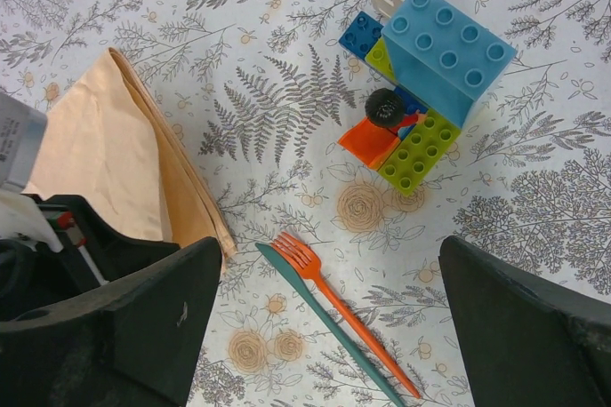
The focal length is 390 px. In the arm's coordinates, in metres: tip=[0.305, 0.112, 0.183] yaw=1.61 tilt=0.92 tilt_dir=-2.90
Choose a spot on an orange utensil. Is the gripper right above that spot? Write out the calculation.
Orange utensil: pixel (301, 256)
Spot straight below the gripper: (389, 222)
Error right in the picture: about -0.077 m
Error up in the picture: about -0.030 m
Picture right, in the arm's axes = (cos(yaw), sin(yaw)) = (cos(1.61), sin(1.61)) = (-0.039, 0.999)
Picture up, in the arm's axes = (-sin(yaw), cos(yaw)) = (-0.999, -0.039)
Move = error right * picture right + error up * picture up = -0.077 * (-0.039, 0.999) + (-0.030) * (-0.999, -0.039) = (0.033, -0.076) m
New position = tip + move = (0.305, 0.112) + (0.033, -0.076) = (0.338, 0.036) m
Distance to move = sqrt(0.033^2 + (-0.076)^2) = 0.083 m
Lined up (within 0.02 m)? 0.083 >= 0.02, so no
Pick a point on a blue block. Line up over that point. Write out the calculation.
Blue block: pixel (360, 35)
Spot straight below the gripper: (389, 222)
Error right in the picture: about -0.020 m
Error up in the picture: about 0.155 m
Picture right, in the arm's axes = (cos(yaw), sin(yaw)) = (cos(1.61), sin(1.61)) = (-0.039, 0.999)
Picture up, in the arm's axes = (-sin(yaw), cos(yaw)) = (-0.999, -0.039)
Move = error right * picture right + error up * picture up = -0.020 * (-0.039, 0.999) + 0.155 * (-0.999, -0.039) = (-0.154, -0.026) m
New position = tip + move = (0.305, 0.112) + (-0.154, -0.026) = (0.151, 0.086) m
Distance to move = sqrt((-0.154)^2 + (-0.026)^2) = 0.156 m
Lined up already (within 0.02 m)? 0.156 >= 0.02, so no
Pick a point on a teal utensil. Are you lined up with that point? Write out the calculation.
Teal utensil: pixel (274, 258)
Spot straight below the gripper: (389, 222)
Error right in the picture: about -0.103 m
Error up in the picture: about -0.033 m
Picture right, in the arm's axes = (cos(yaw), sin(yaw)) = (cos(1.61), sin(1.61)) = (-0.039, 0.999)
Picture up, in the arm's axes = (-sin(yaw), cos(yaw)) = (-0.999, -0.039)
Move = error right * picture right + error up * picture up = -0.103 * (-0.039, 0.999) + (-0.033) * (-0.999, -0.039) = (0.037, -0.102) m
New position = tip + move = (0.305, 0.112) + (0.037, -0.102) = (0.342, 0.010) m
Distance to move = sqrt(0.037^2 + (-0.102)^2) = 0.109 m
Lined up (within 0.02 m)? 0.109 >= 0.02, so no
